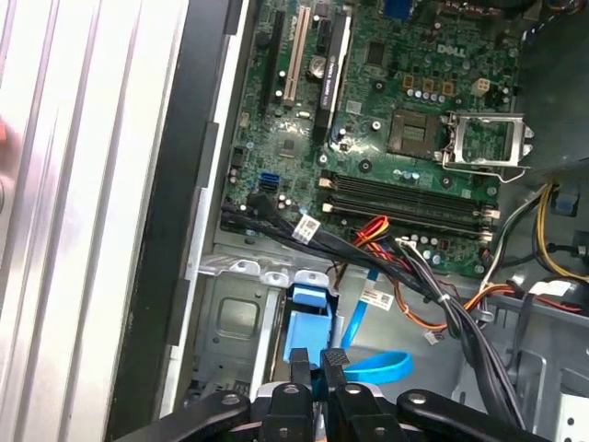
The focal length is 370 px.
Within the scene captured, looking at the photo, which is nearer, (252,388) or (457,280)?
(252,388)

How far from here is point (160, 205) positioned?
169 mm

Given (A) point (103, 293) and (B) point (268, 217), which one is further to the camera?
(A) point (103, 293)

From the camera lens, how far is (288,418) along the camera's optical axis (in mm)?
94

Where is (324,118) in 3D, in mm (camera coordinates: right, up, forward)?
(23, 77, 264)

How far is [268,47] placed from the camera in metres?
0.328

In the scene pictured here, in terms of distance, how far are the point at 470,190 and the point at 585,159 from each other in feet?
0.302

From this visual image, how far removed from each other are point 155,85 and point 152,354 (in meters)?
0.274

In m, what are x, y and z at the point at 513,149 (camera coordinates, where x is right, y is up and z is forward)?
(0.190, 0.065, 0.310)

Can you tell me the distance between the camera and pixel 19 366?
0.336 m

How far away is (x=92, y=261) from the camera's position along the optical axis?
0.341m

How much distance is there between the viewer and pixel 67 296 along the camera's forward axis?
339mm

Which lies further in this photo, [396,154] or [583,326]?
[396,154]

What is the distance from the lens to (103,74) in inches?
13.63

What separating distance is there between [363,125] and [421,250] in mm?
123

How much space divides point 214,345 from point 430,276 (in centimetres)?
19.9

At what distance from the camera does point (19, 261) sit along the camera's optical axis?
1.112 ft
